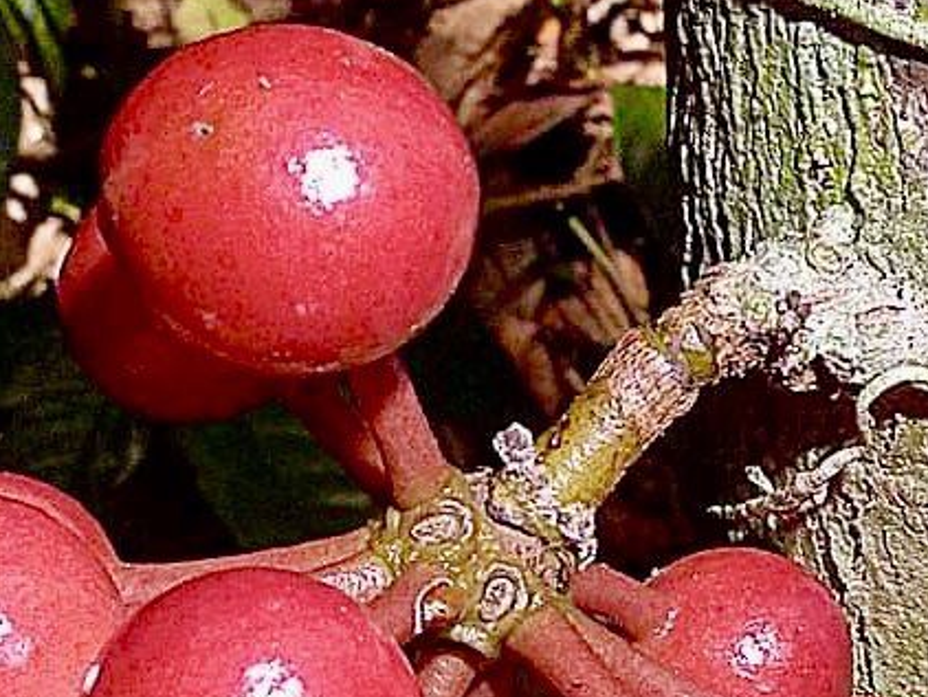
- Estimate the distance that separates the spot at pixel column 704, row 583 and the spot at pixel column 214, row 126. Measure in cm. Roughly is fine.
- 5 cm
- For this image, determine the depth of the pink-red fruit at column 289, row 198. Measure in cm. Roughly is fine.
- 19 cm
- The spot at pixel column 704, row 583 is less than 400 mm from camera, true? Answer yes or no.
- yes
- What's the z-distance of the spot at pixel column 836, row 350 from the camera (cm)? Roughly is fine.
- 22 cm
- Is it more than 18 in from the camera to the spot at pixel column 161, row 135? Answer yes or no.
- no
